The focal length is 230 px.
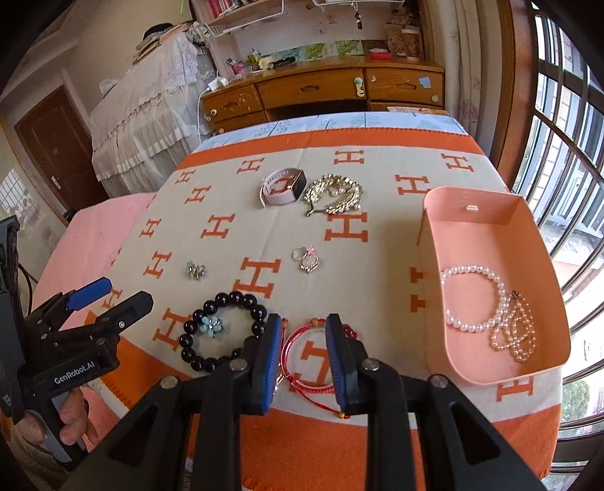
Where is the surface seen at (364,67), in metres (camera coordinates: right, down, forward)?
(0.248, -0.777, 0.666)

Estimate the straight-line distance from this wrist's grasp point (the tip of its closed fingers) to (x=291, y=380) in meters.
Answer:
0.068

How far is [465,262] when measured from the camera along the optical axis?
0.604 feet

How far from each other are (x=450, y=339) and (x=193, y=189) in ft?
1.464

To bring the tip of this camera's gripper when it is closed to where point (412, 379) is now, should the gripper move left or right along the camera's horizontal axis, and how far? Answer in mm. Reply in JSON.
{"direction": "right", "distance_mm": 40}

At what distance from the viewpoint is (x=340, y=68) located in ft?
2.285

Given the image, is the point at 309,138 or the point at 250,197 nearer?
the point at 250,197

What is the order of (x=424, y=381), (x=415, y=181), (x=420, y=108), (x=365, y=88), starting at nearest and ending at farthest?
(x=424, y=381), (x=415, y=181), (x=420, y=108), (x=365, y=88)

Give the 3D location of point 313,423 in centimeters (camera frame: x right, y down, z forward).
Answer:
(0.9, 12.3, 14.3)

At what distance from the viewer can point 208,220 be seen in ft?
1.032

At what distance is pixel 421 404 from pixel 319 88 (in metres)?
1.088

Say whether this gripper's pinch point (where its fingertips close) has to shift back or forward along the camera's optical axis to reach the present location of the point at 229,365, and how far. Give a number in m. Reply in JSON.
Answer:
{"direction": "back", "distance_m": 0.053}

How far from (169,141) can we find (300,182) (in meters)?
1.268

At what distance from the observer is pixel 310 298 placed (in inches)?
8.15

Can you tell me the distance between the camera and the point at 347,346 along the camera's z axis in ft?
0.285

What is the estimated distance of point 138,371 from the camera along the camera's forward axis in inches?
7.70

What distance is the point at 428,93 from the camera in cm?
65.8

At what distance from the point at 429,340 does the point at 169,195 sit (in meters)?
0.490

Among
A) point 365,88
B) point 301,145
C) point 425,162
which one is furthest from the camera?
point 365,88

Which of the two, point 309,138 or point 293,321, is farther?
point 309,138

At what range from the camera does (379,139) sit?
0.346 m

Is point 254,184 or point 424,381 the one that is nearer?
point 424,381

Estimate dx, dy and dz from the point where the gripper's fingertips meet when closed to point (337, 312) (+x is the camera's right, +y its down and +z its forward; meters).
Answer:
(0.029, 0.008, 0.064)

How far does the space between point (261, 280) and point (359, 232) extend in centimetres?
11.4

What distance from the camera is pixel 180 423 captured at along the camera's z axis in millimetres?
52

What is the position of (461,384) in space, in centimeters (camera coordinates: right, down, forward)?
(10.4, 8.1, 10.8)

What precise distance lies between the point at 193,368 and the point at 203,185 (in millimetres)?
329
